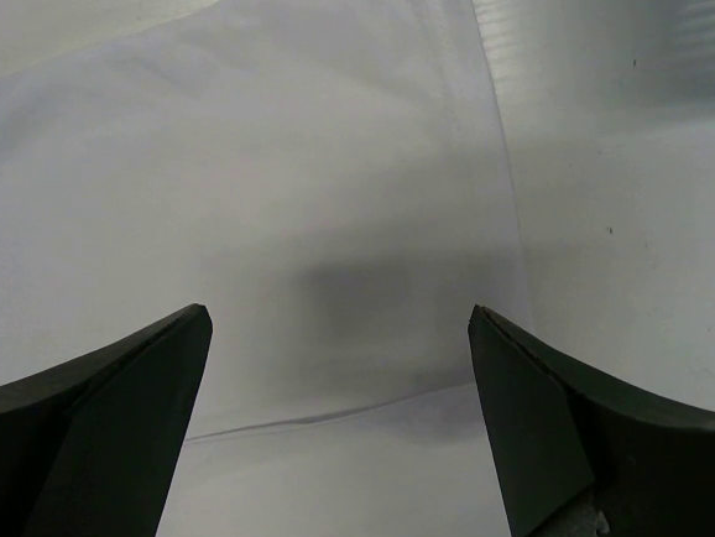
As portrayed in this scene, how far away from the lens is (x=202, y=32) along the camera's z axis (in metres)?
0.193

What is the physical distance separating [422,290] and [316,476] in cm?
11.5

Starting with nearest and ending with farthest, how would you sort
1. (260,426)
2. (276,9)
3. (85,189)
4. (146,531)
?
(146,531) < (276,9) < (85,189) < (260,426)

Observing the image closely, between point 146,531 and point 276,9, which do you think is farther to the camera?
point 276,9

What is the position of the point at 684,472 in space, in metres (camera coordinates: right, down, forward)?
(0.036, 0.023, 0.053)

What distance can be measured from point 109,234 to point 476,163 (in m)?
0.167

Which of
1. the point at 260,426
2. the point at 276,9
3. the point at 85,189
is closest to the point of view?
the point at 276,9

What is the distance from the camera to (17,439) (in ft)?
0.217

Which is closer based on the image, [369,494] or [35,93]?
[35,93]

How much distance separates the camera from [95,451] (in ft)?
0.281

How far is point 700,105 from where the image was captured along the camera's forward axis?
18.5 centimetres

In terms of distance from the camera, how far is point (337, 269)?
21.6cm

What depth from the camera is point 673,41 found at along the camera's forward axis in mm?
179

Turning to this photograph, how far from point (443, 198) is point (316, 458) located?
0.475 ft

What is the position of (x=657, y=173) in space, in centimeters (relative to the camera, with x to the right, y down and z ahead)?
(12.1, -3.8, 19.3)

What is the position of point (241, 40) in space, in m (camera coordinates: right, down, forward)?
(-0.046, -0.091, 0.192)

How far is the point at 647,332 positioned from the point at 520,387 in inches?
5.58

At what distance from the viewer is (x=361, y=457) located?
0.244 meters

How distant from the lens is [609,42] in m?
0.181

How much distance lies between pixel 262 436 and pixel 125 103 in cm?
16.8

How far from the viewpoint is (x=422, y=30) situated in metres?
0.186

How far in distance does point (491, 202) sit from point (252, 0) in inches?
4.92

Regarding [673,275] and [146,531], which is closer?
[146,531]
